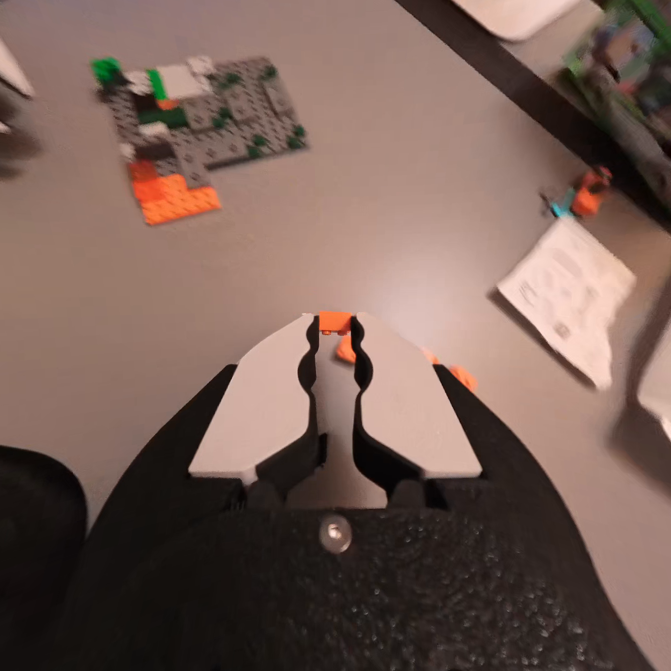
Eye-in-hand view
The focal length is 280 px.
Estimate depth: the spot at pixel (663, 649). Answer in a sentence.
The distance between the lens and the spot at pixel (663, 649) is 163 millimeters.

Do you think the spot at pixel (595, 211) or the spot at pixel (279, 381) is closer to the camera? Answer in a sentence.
When the spot at pixel (595, 211) and the spot at pixel (279, 381) are compared by distance to the camera, the closer is the spot at pixel (279, 381).

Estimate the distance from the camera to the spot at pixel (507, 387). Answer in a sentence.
The camera depth at the spot at pixel (507, 387) is 192 millimeters.

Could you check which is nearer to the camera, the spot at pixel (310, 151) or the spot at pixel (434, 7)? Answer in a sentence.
The nearer to the camera, of the spot at pixel (310, 151) and the spot at pixel (434, 7), is the spot at pixel (310, 151).

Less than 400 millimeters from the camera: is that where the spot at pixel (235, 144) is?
Yes.

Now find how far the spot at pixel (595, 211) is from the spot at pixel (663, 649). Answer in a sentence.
In the real scene, the spot at pixel (663, 649) and the spot at pixel (595, 211) are separated by 298 millimeters, point to point.

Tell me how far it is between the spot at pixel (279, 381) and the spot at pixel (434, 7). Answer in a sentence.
The estimated distance from the spot at pixel (434, 7) to the spot at pixel (279, 381) is 406 millimeters.

